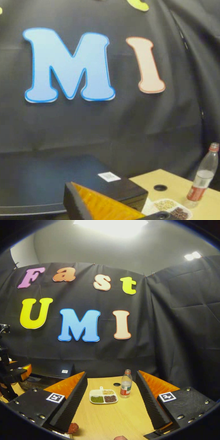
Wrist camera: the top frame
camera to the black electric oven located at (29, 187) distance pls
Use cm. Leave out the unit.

25.9

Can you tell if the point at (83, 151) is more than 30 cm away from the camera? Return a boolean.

True

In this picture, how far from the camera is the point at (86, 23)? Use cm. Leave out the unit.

71.0

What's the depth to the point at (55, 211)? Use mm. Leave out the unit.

200

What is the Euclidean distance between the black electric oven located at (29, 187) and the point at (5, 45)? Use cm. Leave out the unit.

52.3

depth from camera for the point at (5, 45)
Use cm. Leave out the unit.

50.1

